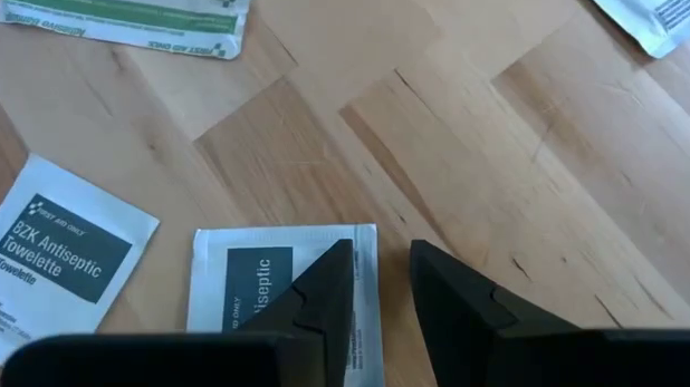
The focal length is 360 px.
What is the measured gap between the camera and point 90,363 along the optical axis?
3.6 centimetres

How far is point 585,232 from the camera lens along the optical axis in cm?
10.5

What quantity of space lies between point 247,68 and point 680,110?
135 mm

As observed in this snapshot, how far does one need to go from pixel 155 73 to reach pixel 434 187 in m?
0.095

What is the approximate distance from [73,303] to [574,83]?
0.166 metres

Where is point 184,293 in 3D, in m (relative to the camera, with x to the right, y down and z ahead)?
(-0.046, 0.029, 0.104)

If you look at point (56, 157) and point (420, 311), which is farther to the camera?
point (56, 157)

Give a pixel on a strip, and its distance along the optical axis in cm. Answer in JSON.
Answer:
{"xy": [134, 18], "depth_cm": 11.8}

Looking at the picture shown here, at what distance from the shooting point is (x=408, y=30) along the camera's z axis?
0.115m

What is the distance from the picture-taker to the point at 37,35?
0.121m

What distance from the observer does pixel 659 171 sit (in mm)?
106

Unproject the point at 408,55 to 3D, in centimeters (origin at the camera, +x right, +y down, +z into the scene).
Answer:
(2.0, -4.4, 11.4)

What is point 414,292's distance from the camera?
0.097 m

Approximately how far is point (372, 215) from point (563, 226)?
5.7 centimetres

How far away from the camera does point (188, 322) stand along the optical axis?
103 millimetres

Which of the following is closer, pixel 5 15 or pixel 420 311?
pixel 420 311

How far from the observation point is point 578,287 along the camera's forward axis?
103 mm
